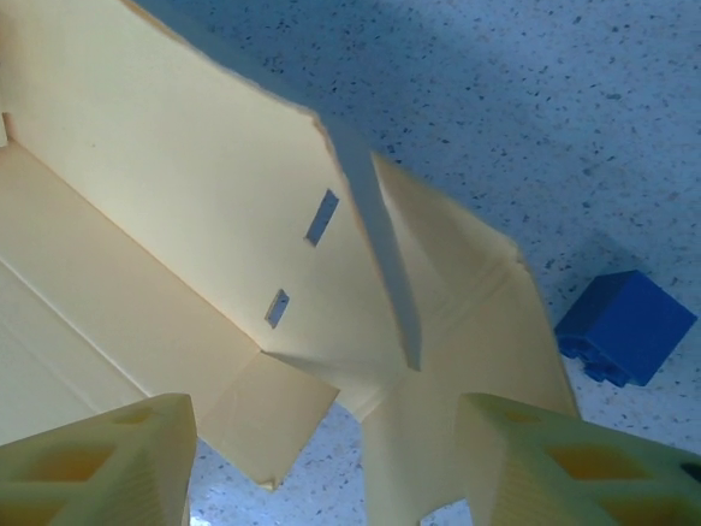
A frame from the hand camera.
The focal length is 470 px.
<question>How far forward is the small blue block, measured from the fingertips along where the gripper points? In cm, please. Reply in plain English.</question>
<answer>Along the tool axis, the small blue block sits beyond the tool tip by 9.3 cm.</answer>
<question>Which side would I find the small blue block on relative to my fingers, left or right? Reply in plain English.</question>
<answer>Horizontally, the small blue block is offset from the gripper to the right.</answer>
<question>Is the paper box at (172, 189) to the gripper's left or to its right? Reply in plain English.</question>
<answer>To grasp the paper box, the jaws have to slide left.</answer>
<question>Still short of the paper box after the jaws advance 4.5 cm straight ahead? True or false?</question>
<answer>True.</answer>
